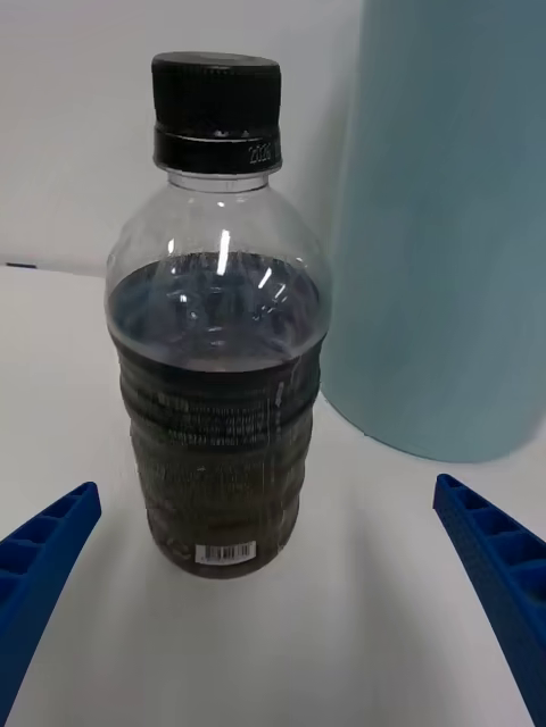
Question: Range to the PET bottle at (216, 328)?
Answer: 4.5 inches

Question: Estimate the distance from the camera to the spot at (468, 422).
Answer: 9.0 inches

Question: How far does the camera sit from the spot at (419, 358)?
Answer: 8.4 inches

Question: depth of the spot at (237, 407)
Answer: 5.0 inches

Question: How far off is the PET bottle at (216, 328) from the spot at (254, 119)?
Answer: 1.9 inches

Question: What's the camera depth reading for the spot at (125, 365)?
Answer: 5.1 inches

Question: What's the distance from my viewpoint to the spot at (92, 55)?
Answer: 11.6 inches

